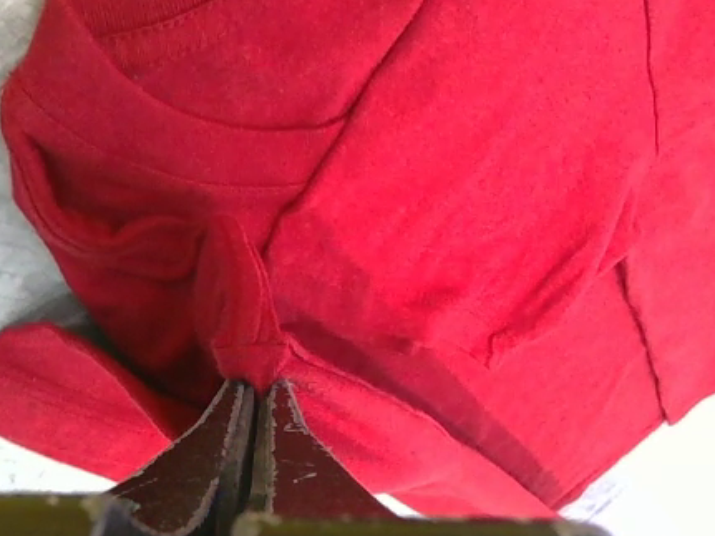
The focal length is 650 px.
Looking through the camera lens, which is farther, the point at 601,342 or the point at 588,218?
the point at 601,342

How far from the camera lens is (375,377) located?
307 millimetres

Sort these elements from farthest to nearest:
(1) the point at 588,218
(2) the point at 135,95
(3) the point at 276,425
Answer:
(1) the point at 588,218 > (2) the point at 135,95 > (3) the point at 276,425

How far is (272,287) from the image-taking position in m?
0.23

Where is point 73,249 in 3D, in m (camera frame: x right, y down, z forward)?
(-0.076, -0.005, 0.168)

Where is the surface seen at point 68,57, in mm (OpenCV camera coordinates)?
(-65, -48, 144)

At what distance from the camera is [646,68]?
0.28m

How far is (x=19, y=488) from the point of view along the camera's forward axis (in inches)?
8.86

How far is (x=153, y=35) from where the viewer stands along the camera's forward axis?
15.6 centimetres

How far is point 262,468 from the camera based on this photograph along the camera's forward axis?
0.287 ft

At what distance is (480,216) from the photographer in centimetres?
27.9

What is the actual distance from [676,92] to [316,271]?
0.18 metres

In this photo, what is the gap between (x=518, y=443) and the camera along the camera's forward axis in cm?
47.4

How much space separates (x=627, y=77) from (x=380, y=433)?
0.572 ft

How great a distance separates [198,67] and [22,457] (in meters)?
0.15

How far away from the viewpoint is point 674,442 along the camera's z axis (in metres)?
0.75

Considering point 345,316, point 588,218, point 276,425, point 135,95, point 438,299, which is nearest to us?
point 276,425

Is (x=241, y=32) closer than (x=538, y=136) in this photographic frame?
Yes

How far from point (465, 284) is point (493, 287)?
23 millimetres

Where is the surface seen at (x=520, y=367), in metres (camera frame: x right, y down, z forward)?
(0.095, 0.060, 0.394)

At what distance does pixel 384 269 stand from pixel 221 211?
8.3cm

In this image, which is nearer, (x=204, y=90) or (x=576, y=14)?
(x=204, y=90)

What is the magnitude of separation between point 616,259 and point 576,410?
199mm
